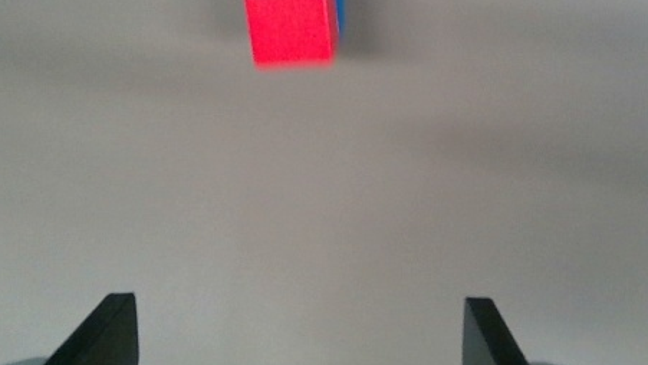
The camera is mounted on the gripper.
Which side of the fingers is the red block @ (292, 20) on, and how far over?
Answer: 1.8 cm to the left
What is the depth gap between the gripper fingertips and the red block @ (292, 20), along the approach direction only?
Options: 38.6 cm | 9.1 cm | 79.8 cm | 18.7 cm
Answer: 18.7 cm
